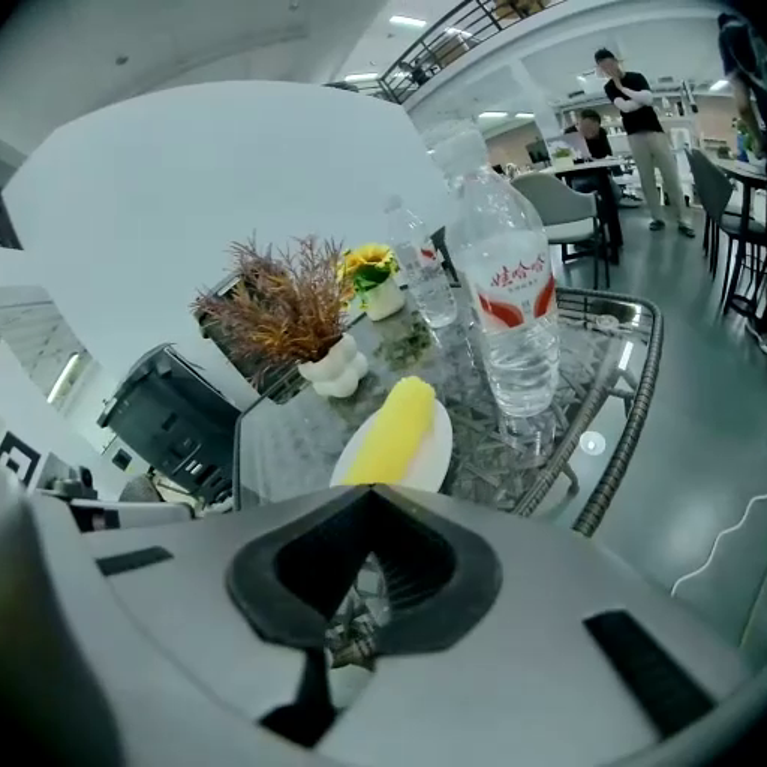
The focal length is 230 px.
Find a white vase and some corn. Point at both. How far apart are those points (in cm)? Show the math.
White vase: pixel (336, 376), depth: about 34.9 cm
Corn: pixel (405, 417), depth: about 22.3 cm
Gap across the image: about 10.0 cm
Depth gap = 34.9 - 22.3 = 12.6 cm
Straight-line distance = sqrt(gap across the image^2 + depth gap^2) = sqrt(10.0^2 + 12.6^2) = 16.1 cm
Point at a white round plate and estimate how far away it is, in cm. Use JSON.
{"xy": [432, 459], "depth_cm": 21.2}
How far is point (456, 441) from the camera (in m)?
0.24
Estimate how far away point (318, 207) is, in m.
1.54
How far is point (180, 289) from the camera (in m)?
1.28
